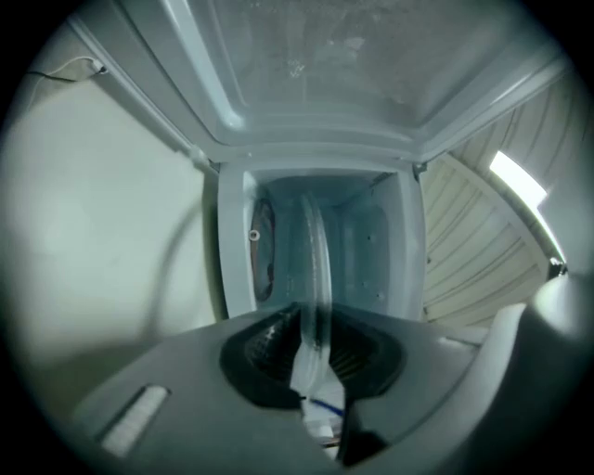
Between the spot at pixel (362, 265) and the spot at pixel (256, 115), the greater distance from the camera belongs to the spot at pixel (362, 265).
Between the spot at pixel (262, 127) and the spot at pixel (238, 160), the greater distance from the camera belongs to the spot at pixel (238, 160).
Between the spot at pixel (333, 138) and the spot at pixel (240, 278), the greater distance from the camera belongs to the spot at pixel (240, 278).
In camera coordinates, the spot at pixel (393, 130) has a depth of 9 cm.
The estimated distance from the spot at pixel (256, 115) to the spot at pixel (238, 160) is 5 cm.
